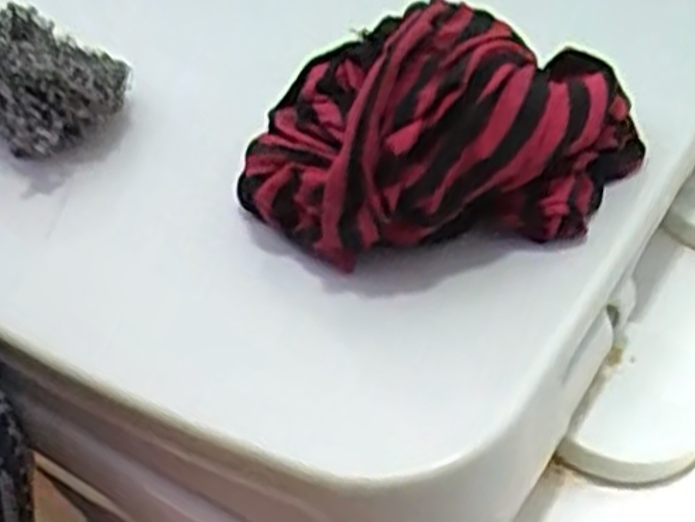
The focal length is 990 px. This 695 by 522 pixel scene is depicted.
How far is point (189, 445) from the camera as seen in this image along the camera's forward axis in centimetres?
31.2

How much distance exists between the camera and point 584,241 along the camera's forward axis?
1.135ft

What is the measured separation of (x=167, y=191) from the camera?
3.226 feet

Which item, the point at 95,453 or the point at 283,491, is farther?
the point at 95,453

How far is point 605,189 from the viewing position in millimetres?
363

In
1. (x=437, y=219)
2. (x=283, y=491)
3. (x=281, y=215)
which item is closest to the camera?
(x=283, y=491)

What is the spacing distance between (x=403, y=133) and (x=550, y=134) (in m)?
0.05

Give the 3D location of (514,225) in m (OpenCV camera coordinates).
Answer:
(0.059, -0.013, 0.349)

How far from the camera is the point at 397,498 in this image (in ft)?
0.87

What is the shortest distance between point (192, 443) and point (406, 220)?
10.2cm

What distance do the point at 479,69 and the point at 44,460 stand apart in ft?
0.74

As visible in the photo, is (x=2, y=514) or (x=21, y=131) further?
(x=21, y=131)

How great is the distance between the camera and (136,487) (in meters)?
0.35

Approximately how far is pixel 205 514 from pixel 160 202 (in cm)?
69.5

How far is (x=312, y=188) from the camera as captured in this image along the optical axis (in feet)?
1.14

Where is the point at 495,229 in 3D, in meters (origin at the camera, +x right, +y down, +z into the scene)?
(0.053, -0.011, 0.355)

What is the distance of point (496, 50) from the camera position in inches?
13.41

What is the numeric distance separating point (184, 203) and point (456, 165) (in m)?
0.67

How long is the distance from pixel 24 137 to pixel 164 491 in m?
0.15

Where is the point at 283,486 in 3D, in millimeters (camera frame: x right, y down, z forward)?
(-19, 67, 294)

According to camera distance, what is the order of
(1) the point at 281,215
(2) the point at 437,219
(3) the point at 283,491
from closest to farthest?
1. (3) the point at 283,491
2. (2) the point at 437,219
3. (1) the point at 281,215

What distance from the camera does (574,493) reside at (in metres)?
0.34

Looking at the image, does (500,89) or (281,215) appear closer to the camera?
(500,89)
